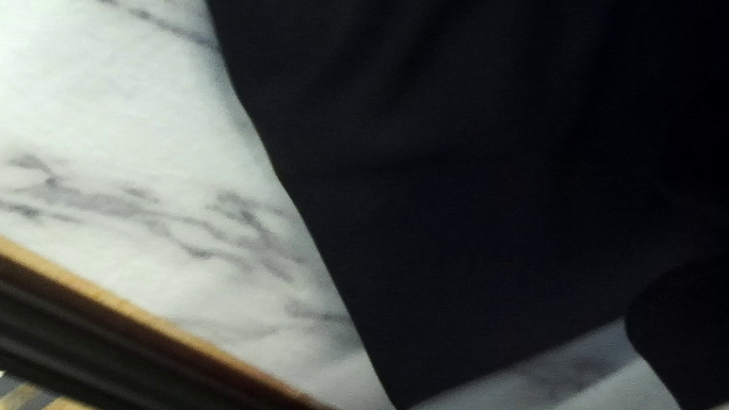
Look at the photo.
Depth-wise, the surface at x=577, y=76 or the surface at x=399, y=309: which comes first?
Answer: surface at x=577, y=76
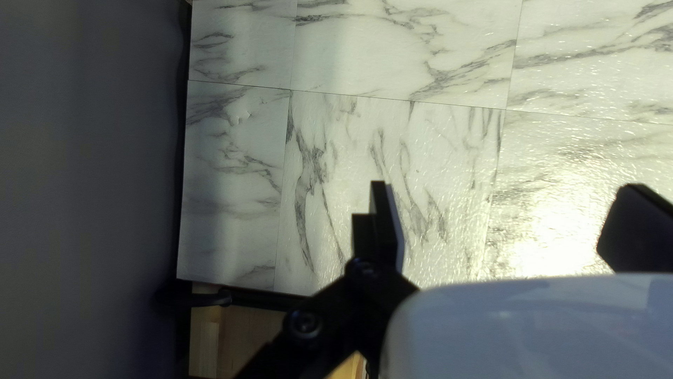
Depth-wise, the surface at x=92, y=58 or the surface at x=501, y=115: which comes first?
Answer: surface at x=92, y=58
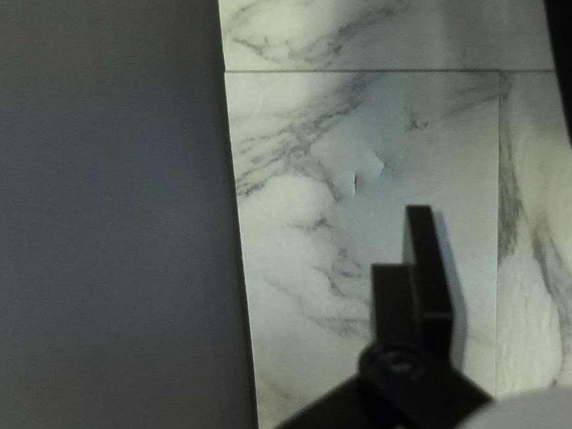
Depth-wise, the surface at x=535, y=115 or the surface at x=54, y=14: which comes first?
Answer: surface at x=535, y=115
